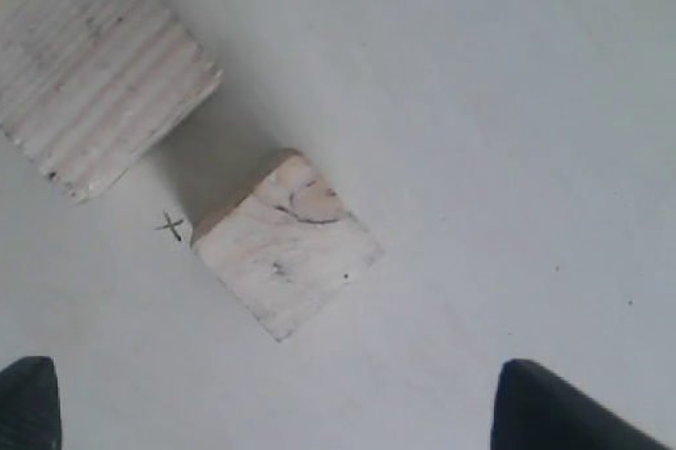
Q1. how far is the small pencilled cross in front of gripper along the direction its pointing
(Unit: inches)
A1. 3.8 in from the fingertips.

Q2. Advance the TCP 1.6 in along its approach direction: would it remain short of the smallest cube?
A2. yep

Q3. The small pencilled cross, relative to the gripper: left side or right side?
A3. Left for the small pencilled cross.

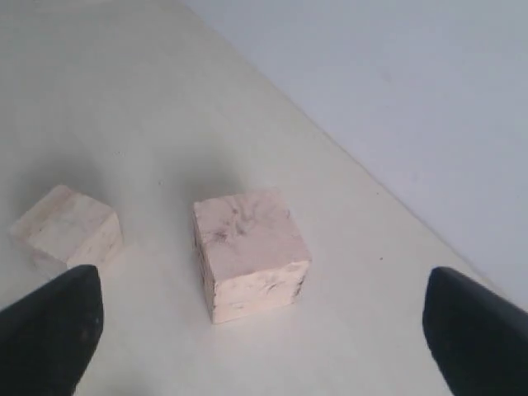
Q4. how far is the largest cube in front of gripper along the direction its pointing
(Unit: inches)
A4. 7.2 in from the fingertips.

